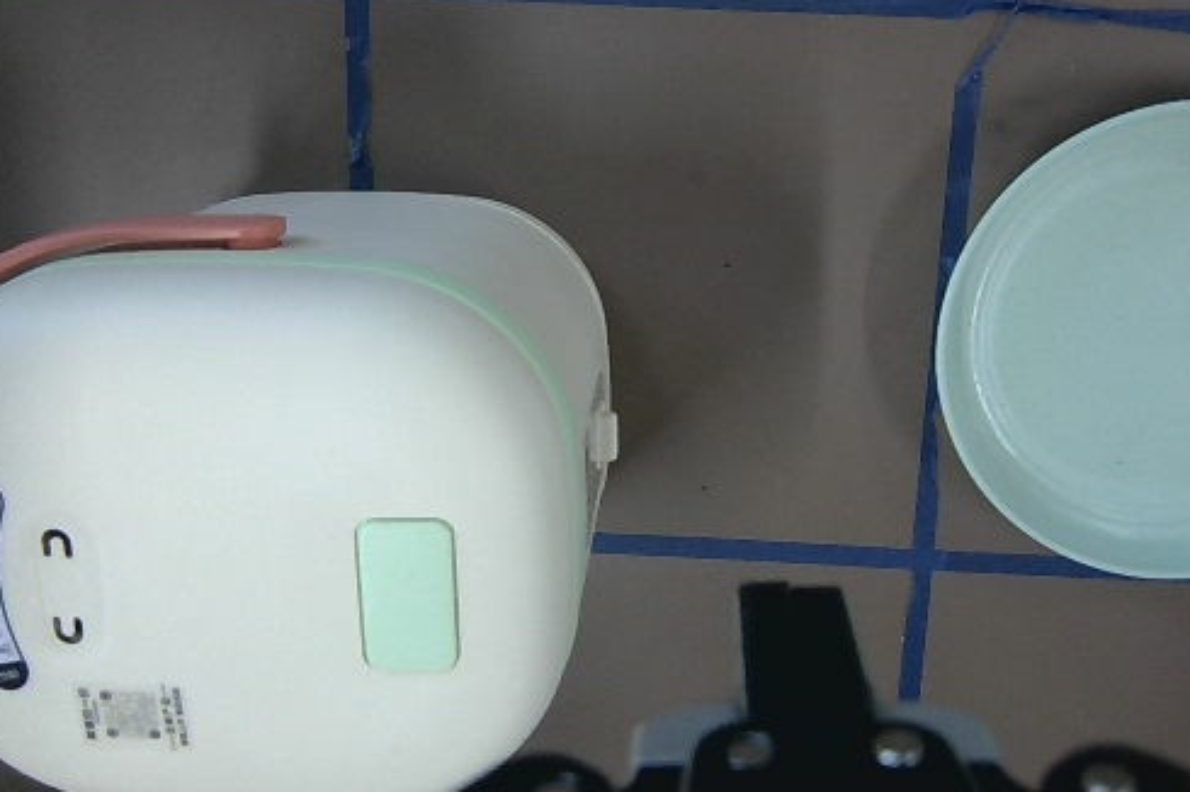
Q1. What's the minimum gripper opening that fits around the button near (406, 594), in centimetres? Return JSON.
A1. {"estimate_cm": 2.5}

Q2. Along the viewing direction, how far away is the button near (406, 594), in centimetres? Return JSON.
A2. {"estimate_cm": 29.9}

